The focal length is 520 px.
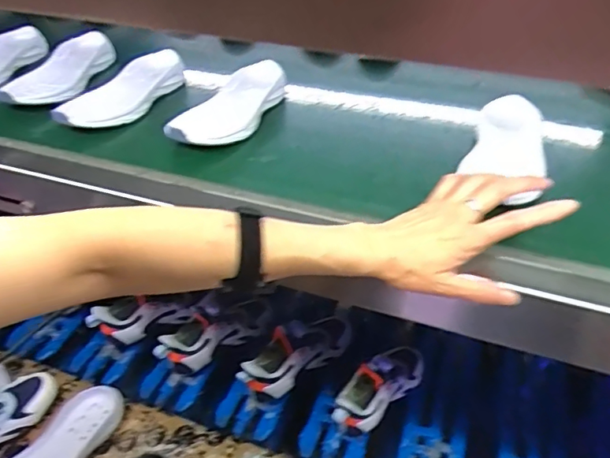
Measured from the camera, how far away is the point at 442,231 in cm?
44.0

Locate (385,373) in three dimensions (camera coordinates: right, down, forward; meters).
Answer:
(0.119, 0.213, 0.762)

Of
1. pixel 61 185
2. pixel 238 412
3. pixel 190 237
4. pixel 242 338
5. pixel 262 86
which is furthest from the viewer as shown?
pixel 242 338

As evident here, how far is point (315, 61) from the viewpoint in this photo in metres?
0.808

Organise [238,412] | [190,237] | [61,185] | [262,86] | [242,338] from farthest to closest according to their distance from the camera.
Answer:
1. [242,338]
2. [238,412]
3. [262,86]
4. [61,185]
5. [190,237]

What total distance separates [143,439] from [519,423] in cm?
61.0

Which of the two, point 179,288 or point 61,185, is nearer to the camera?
point 179,288

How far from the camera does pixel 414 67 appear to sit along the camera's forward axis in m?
0.775

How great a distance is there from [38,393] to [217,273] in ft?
1.723

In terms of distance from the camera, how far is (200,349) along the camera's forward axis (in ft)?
2.726

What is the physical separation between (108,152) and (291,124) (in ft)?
0.793

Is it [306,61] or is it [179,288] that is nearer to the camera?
[179,288]

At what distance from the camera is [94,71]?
81.2 centimetres

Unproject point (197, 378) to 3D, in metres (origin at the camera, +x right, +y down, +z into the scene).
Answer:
(-0.177, 0.246, 0.849)

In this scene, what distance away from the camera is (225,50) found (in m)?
0.838

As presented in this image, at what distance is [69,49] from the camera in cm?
83.6

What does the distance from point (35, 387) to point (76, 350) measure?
12.2 centimetres

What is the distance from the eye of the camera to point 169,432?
0.742 metres

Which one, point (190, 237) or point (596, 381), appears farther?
point (596, 381)

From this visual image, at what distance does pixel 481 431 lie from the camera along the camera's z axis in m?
0.878

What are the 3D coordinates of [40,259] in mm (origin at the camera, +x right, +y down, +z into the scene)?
(-178, 21, 346)

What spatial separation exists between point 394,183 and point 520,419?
550 mm

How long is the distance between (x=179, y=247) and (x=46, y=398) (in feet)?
1.778
